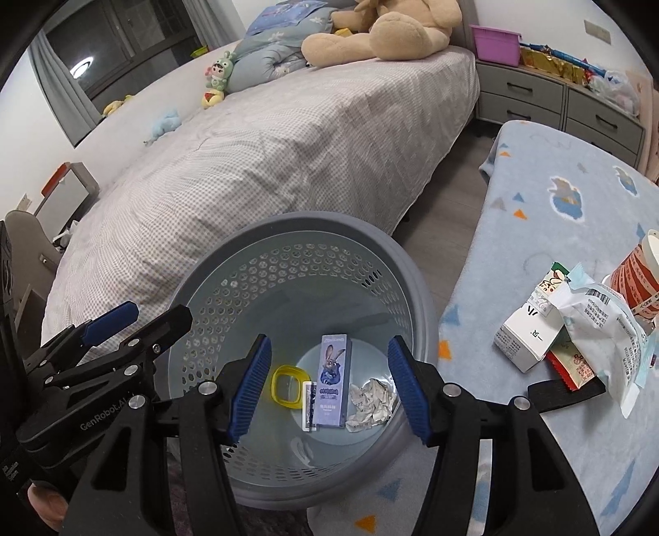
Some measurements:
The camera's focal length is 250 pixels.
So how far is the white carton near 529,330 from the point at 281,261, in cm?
26 cm

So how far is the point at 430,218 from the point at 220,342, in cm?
75 cm

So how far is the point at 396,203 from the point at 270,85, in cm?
75 cm

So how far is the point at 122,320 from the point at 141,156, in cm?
140 cm

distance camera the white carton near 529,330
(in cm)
12 cm

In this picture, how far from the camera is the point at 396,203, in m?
0.63 m

